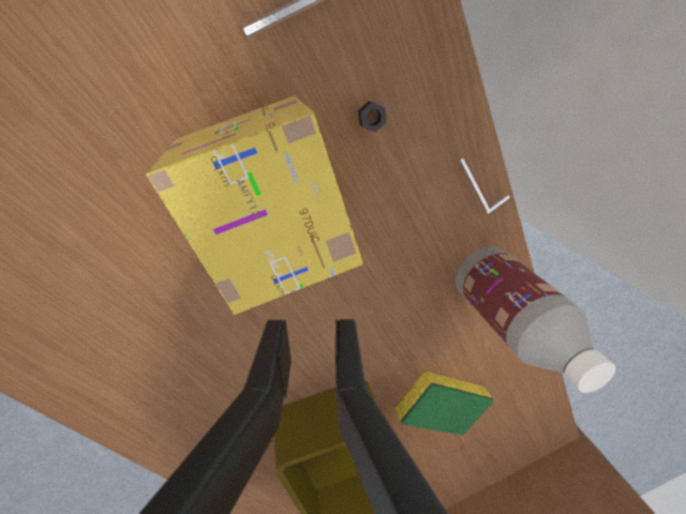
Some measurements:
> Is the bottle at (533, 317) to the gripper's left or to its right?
right
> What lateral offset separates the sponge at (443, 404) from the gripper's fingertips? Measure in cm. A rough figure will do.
14 centimetres right
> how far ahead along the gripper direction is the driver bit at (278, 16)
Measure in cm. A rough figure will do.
20 centimetres
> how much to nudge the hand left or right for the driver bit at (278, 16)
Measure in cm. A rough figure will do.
3 centimetres left
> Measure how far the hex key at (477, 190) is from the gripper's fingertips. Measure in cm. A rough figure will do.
27 centimetres
